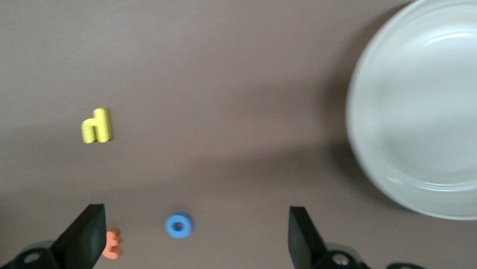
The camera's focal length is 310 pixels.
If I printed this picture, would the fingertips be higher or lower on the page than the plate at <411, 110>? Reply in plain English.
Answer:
The fingertips are lower in the picture.
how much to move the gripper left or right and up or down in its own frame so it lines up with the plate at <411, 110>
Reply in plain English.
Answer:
Move 18.3 cm to the right and 3.6 cm up.
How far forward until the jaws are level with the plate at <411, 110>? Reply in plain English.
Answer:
That'd be 11.8 cm.
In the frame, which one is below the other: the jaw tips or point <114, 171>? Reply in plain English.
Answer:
The jaw tips appear below point <114, 171> in the frame.
